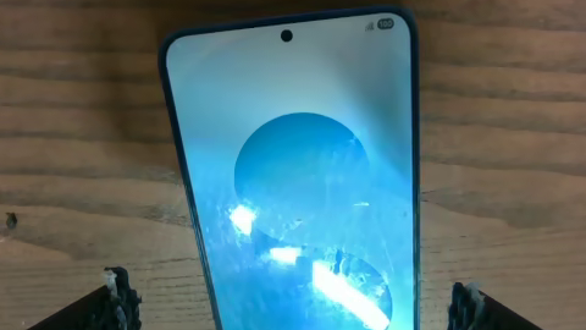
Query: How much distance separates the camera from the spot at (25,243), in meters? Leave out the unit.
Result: 0.14
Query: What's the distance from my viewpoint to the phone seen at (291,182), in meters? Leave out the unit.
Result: 0.13
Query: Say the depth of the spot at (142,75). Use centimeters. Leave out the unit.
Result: 12
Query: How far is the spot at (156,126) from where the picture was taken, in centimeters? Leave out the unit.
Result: 13
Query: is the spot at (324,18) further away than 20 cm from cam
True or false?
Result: false
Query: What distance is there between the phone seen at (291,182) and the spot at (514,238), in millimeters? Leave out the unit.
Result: 89
